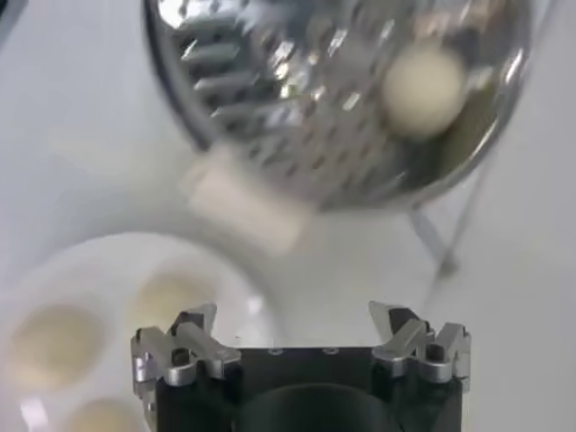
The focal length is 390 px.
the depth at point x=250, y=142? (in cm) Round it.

about 31 centimeters

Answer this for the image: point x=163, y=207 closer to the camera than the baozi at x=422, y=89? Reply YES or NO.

NO

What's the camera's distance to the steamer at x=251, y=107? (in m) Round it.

about 0.31 meters

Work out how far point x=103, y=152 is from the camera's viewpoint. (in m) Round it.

about 0.40 meters

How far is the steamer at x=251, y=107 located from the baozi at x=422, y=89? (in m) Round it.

about 0.14 meters

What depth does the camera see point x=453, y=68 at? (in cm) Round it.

about 32 centimeters

